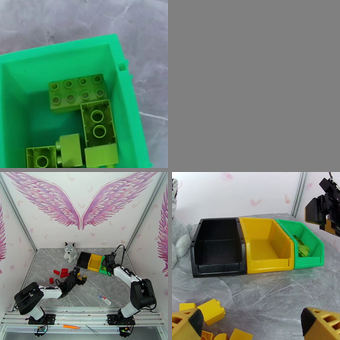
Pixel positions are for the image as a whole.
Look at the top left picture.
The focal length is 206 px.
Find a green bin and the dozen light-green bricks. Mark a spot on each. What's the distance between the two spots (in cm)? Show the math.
Green bin: at (13, 85), depth ≈ 20.4 cm
Dozen light-green bricks: at (77, 92), depth ≈ 22.0 cm
Gap across the image ≈ 6.7 cm
Depth gap = 22.0 - 20.4 = 1.6 cm
Total distance = √(gap across the image² + depth gap²) = √(6.7² + 1.6²) = 6.9 cm
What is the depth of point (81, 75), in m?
0.224
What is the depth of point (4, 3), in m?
0.331
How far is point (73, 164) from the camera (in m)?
0.181
